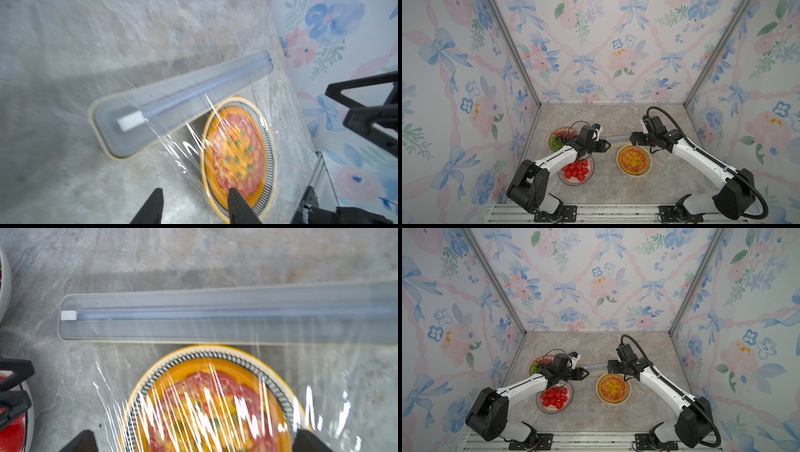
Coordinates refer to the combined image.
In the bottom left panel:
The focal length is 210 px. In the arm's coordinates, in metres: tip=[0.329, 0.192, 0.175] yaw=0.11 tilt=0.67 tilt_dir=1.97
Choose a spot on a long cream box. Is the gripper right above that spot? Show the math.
Long cream box: pixel (236, 313)
Spot straight below the gripper: (229, 394)
Offset right in the picture ≈ 0.012 m
Offset up in the picture ≈ 0.077 m
Picture right, in the arm's axes = (cos(yaw), sin(yaw)) = (cos(0.11), sin(0.11)) = (0.994, 0.110)
Picture up, in the arm's axes = (-sin(yaw), cos(yaw)) = (-0.110, 0.994)
Move = offset right · picture right + offset up · picture up = 0.012 · (0.994, 0.110) + 0.077 · (-0.110, 0.994) = (0.003, 0.078) m
Target = tip + move = (0.329, 0.192) + (0.003, 0.078) = (0.332, 0.270) m
Distance to move = √(0.003² + 0.078²) = 0.078 m
Lined up (within 0.02 m)? 0.078 ≥ 0.02, so no
